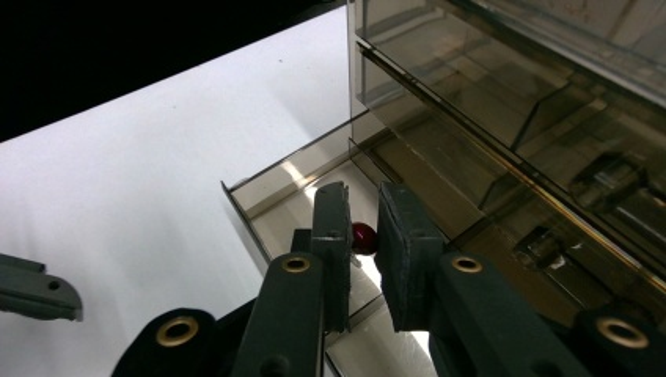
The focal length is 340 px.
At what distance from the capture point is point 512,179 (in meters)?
0.103

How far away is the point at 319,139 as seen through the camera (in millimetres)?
162

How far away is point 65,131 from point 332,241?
24.0cm

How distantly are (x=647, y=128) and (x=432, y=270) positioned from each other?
0.050 m

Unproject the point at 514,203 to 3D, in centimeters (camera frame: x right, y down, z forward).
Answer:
(5.7, 0.5, 10.7)

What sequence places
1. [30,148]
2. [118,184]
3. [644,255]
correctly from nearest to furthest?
[644,255] → [118,184] → [30,148]

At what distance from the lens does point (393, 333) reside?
0.139 m

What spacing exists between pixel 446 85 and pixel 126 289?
0.166 m

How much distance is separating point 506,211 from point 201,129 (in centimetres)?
18.3

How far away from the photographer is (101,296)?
0.525ft

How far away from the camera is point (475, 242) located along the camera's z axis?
0.138m

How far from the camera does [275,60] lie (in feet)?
0.834

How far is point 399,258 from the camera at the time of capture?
0.077 meters

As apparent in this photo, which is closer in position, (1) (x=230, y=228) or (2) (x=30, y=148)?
(1) (x=230, y=228)

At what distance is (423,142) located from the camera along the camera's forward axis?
0.441 ft

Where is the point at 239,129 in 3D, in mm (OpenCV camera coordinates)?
(-59, -37, 216)

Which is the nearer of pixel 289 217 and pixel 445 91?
pixel 445 91
